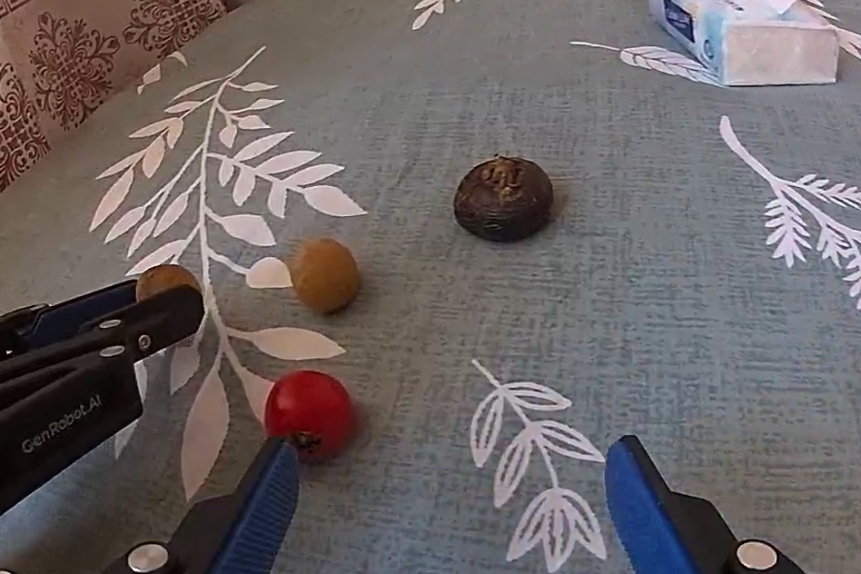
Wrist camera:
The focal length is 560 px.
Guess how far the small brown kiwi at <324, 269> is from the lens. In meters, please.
0.203 meters

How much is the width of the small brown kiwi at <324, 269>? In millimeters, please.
25 millimeters

